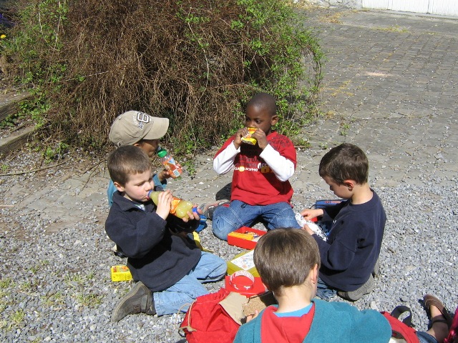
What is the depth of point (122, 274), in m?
3.818
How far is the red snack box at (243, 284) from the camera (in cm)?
355.7
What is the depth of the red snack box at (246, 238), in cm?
430.5
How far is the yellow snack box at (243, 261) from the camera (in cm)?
386.3
